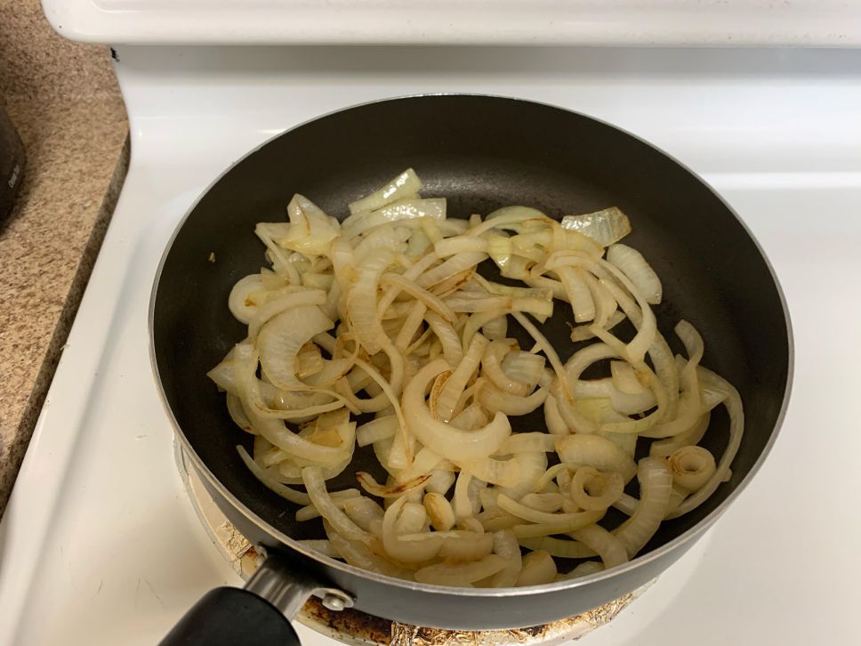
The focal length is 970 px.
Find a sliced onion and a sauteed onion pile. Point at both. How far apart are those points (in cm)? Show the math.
Sliced onion: at (647, 505), depth ≈ 39.9 cm
Sauteed onion pile: at (467, 387), depth ≈ 43.6 cm
Difference in the image plane ≈ 8.6 cm
Depth difference = 43.6 - 39.9 = 3.7 cm
Distance = √(difference in the image plane² + depth difference²) = √(8.6² + 3.7²) = 9.4 cm
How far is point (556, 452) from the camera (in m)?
0.430
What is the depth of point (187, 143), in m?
0.505
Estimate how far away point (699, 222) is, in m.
0.474
